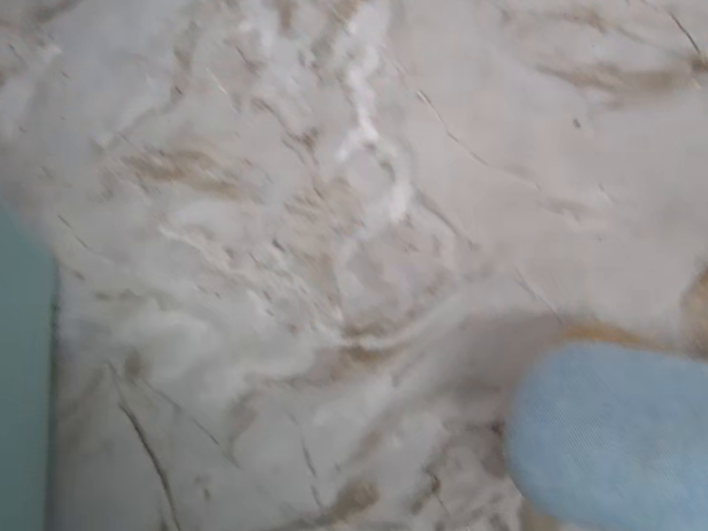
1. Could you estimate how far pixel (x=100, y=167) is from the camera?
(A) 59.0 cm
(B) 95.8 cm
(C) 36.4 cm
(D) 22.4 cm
C
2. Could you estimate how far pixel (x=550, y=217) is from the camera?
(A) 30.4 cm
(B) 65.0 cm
A
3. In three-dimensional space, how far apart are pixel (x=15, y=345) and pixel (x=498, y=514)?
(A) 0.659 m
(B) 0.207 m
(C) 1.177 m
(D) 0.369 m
B
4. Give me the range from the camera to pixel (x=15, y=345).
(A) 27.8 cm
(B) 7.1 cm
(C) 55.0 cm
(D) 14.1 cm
A
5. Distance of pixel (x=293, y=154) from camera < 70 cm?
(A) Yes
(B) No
A
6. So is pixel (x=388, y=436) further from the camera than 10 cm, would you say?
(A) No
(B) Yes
B
